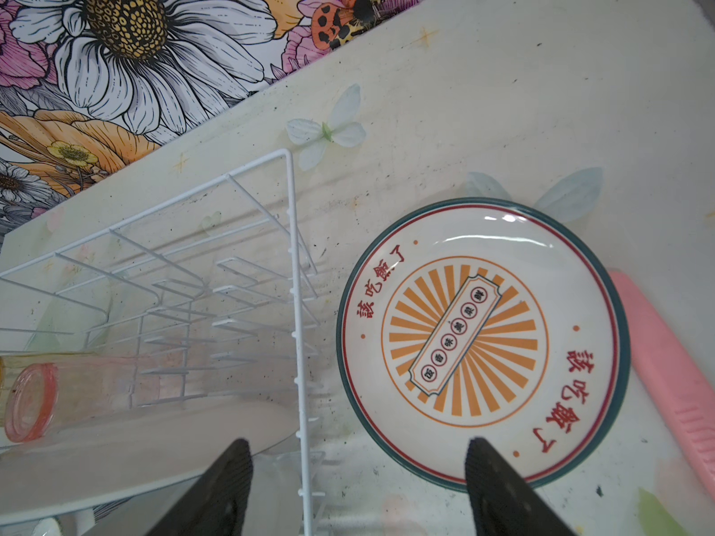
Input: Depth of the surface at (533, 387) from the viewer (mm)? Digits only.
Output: 203
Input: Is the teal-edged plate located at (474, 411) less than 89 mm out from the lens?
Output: No.
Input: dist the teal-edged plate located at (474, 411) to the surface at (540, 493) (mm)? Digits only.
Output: 62
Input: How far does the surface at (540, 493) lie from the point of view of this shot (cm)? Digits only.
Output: 19.5
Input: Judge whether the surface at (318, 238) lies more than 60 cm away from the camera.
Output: No.
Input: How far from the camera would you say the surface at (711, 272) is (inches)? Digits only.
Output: 7.8
